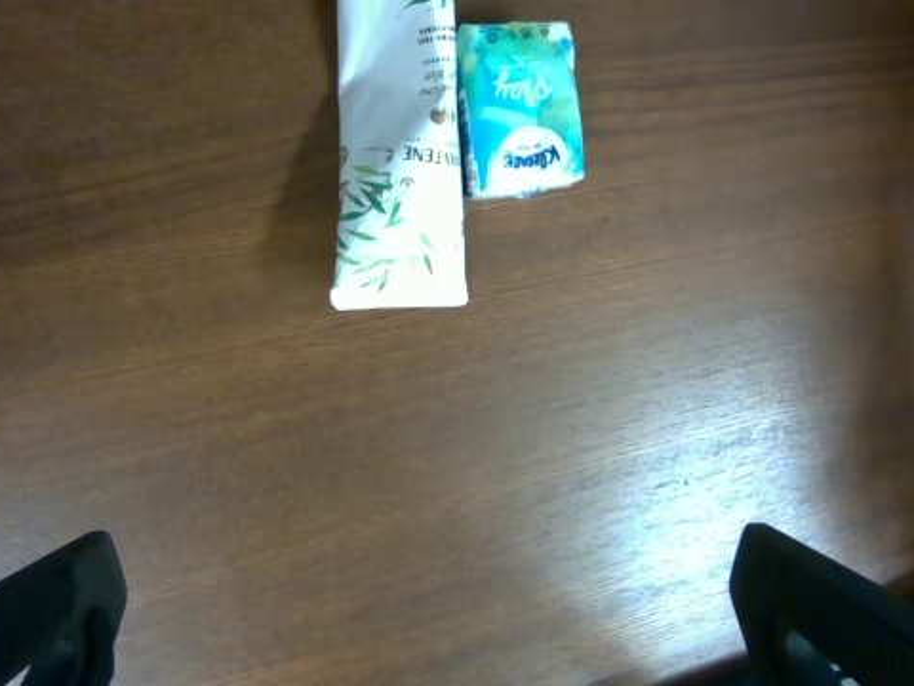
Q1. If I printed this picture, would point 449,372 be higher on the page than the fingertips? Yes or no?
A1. Yes.

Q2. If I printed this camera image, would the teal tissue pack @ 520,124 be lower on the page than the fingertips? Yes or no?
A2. No.

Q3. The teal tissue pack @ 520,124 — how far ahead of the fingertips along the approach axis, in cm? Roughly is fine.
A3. Roughly 23 cm.

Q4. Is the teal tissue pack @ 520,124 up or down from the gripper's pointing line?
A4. Up.

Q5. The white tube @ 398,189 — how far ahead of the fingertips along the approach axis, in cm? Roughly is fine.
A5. Roughly 19 cm.

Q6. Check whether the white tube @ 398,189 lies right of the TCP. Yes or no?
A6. No.

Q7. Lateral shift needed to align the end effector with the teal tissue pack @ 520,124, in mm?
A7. 41 mm right.

